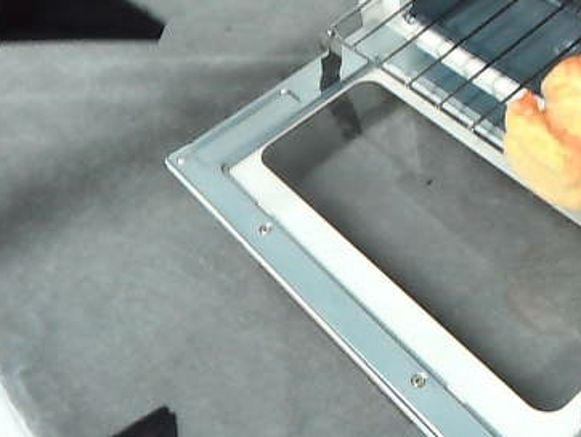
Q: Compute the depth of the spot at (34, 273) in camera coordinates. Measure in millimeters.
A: About 469 millimeters
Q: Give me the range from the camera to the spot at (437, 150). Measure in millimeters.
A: About 453 millimeters
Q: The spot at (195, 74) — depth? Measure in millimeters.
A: About 548 millimeters
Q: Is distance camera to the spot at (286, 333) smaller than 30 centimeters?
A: No
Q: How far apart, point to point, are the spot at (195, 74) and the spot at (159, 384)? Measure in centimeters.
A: About 24.4 centimeters
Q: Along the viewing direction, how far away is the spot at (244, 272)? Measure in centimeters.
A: About 43.4 centimeters
